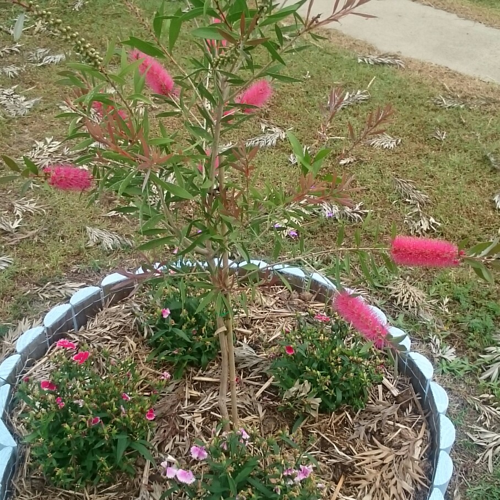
Depth estimate for the green leaf seen at (144,47), please. I need it in m. A rough figure will do. Number only.
Answer: 1.1
How far back from the lens is the pink bottlebrush flower seen at (424,252) (m)? A rough figure will do. Number only.
Answer: 1.1
depth of the point at (339,389)
I need it in m. A rough figure will do. Number only.
Answer: 1.6
Camera-to-green foliage clump seen at (87,419) range (m)? A rough figure will do. Number only.
Answer: 1.4
Roughly how far is the pink bottlebrush flower seen at (424,252) from the green foliage clump seen at (87,419) in the actual scene (m)? A rough figure will do. Number only.
Answer: 0.7
Give me the depth of the point at (407,360). I need it in m. A rough figure will do. Number only.
Answer: 1.7
